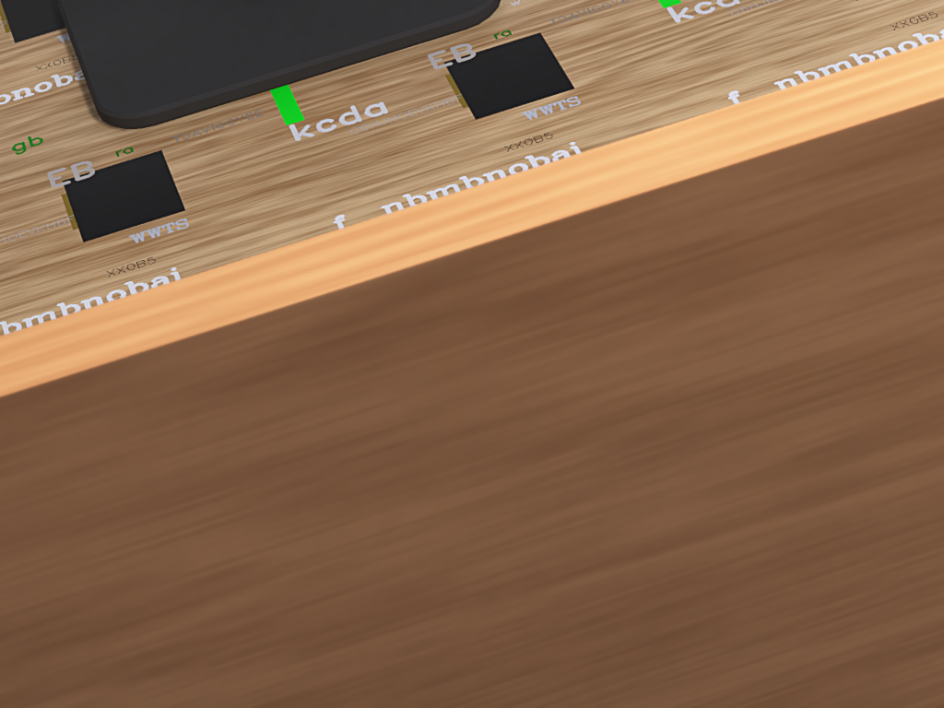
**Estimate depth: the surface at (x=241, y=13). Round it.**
The depth of the surface at (x=241, y=13) is 1.7 m.

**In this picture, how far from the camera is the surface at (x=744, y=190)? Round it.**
In camera coordinates, the surface at (x=744, y=190) has a depth of 0.7 m.

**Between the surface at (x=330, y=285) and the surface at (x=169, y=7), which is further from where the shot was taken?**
Of the surface at (x=169, y=7) and the surface at (x=330, y=285), the one with the larger depth is the surface at (x=169, y=7).

